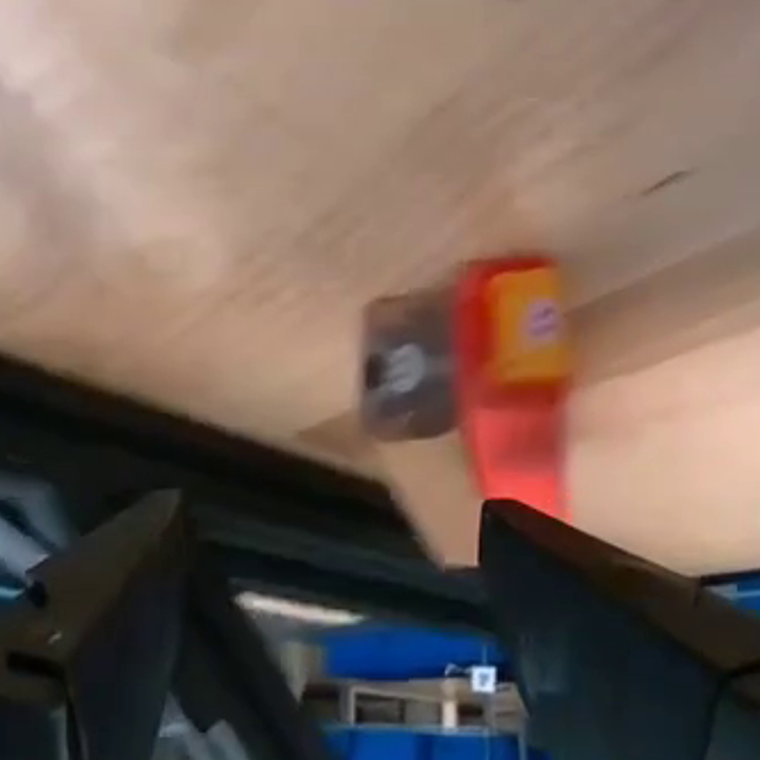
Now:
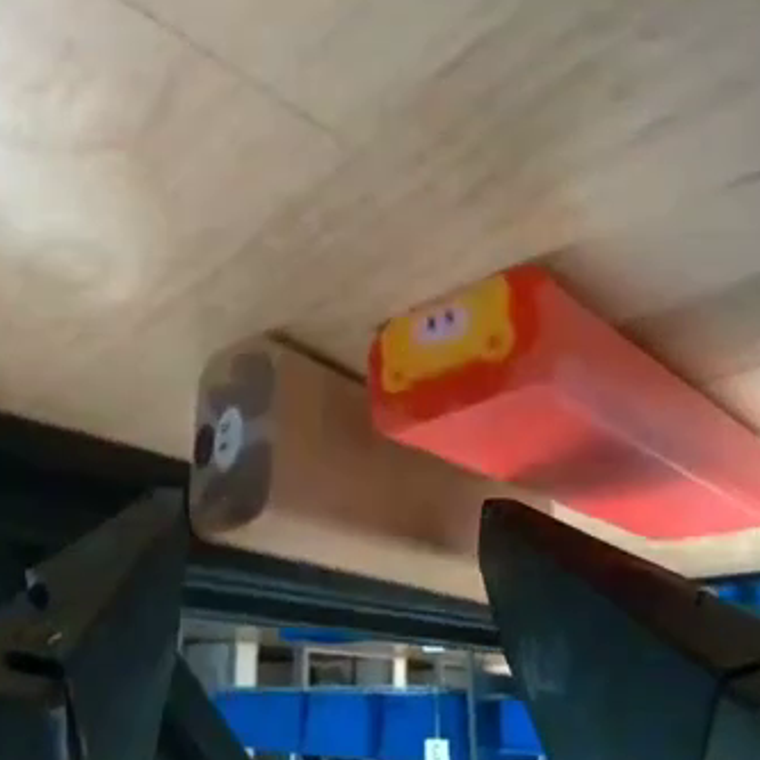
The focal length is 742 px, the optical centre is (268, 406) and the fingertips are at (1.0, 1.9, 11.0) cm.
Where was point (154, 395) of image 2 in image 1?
[214, 371]
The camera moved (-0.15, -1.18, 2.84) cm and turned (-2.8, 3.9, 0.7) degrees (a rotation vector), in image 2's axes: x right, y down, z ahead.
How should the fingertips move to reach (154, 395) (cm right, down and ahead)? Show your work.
In image 1: (214, 371)
Lens distortion: small
Corrected for the turn = (214, 371) rotated by (2.8, -3.9, -0.7) degrees = (162, 335)
Shift in y = 335 - 395 = -60 px
Pixels from centre = 335 - 406 = -71 px
Depth = (focal length × move down - pixels from centre × move ahead) / shift = (742 × (-1.18) - (-71) × 2.84) / (-60) = (-875.56 - (-201.64)) / (-60) = -673.92 / (-60) = 11.2 cm
Right of the camera = (x - centre x) × depth / focal length = (154 - 268) × 11.2 / 742 = -1.7 cm
Down from the camera = (y - centre y) × depth / focal length = (395 - 406) × 11.2 / 742 = -0.2 cm
From the fingertips = (right, down, depth) - fingertips = (-1.7, -0.2, 11.2) - (1.0, 1.9, 11.0) = (-2.7, -2.1, 0.2) cm
Would closing now pinch that exact spot? no
